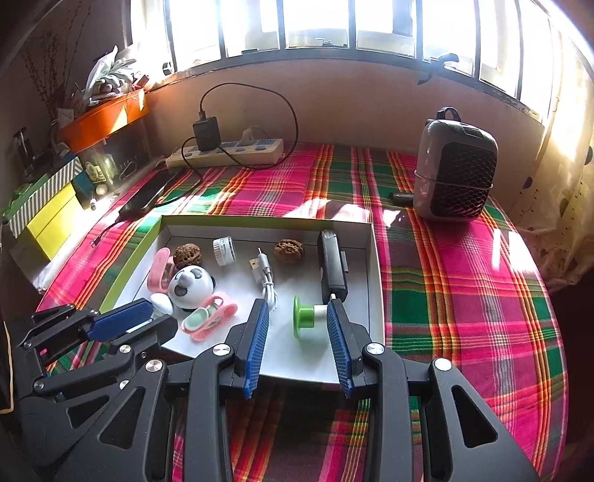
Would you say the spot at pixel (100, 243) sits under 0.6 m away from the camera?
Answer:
Yep
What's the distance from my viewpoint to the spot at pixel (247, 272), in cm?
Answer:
22.1 cm
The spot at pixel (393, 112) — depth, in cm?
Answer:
37.9 cm
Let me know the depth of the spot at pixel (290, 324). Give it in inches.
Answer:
7.1 in
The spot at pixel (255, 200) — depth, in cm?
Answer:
30.8 cm
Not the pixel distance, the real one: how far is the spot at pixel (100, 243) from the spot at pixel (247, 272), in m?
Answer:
0.279 m
